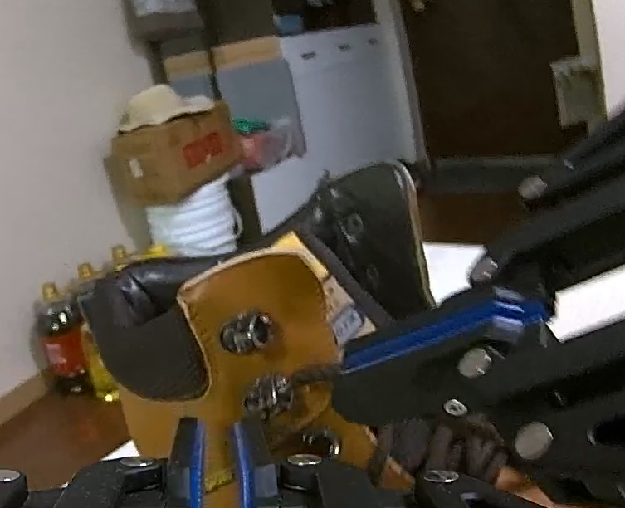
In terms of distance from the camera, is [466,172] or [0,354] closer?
[0,354]

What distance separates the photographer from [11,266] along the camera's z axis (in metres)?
1.87

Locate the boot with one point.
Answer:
(261, 365)

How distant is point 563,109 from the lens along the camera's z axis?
2904 millimetres

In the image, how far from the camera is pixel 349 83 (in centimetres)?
312.3

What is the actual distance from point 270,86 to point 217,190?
2.003 ft

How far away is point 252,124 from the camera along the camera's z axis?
2.58m

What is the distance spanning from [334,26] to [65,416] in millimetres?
2505

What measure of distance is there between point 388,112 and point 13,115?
2.23 meters

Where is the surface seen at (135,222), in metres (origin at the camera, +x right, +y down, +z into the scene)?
(-0.682, -0.127, 2.341)

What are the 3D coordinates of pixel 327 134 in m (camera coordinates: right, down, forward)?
(0.079, -0.565, 2.931)

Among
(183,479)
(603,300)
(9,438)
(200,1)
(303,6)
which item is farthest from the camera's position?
(303,6)

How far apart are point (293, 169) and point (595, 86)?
1.52m

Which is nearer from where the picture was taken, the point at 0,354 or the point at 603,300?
the point at 603,300

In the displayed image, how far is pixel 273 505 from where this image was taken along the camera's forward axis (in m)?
0.10

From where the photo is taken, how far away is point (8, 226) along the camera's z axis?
6.092 feet

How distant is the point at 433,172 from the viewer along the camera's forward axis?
3.64 meters

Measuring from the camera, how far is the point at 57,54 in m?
2.00

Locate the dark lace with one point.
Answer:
(451,448)
